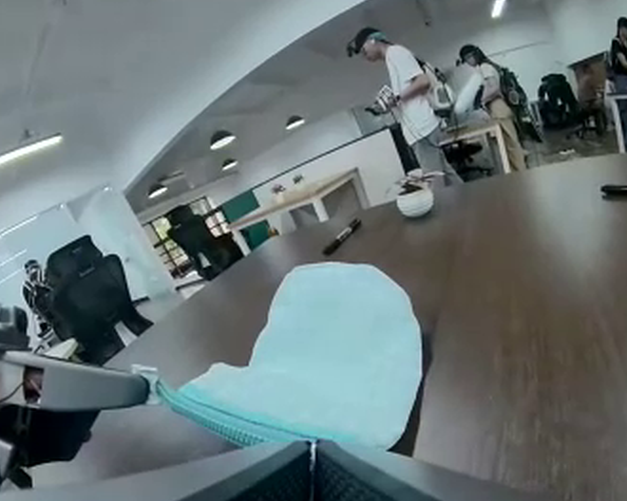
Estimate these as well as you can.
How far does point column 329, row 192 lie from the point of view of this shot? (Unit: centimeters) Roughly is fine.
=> 236 cm
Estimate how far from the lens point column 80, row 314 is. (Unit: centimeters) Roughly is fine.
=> 125 cm
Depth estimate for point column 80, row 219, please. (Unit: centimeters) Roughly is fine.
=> 383 cm
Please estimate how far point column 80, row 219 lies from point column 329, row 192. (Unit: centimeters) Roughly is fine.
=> 403 cm
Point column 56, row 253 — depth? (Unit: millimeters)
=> 1203 mm
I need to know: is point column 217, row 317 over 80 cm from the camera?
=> no
